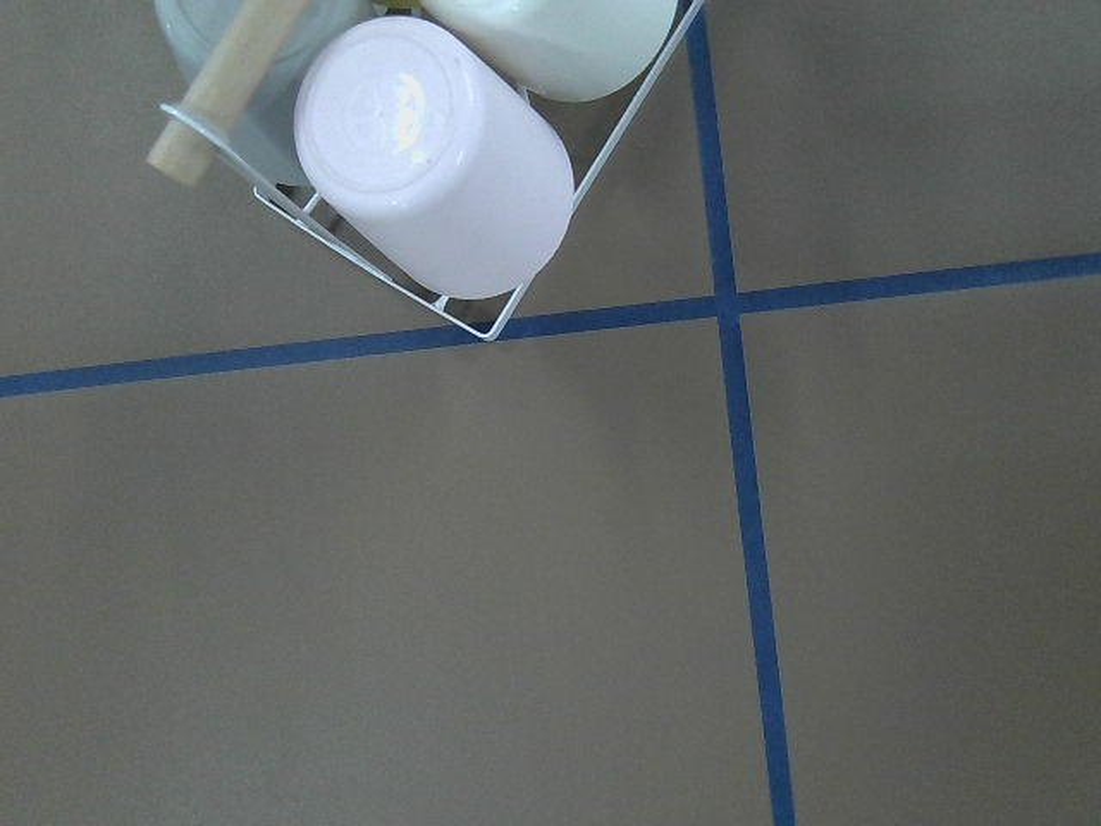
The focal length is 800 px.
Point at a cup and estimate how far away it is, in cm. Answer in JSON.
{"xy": [422, 147], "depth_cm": 22.1}
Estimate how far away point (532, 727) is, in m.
0.374
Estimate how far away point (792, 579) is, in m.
0.366
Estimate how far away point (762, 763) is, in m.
0.365
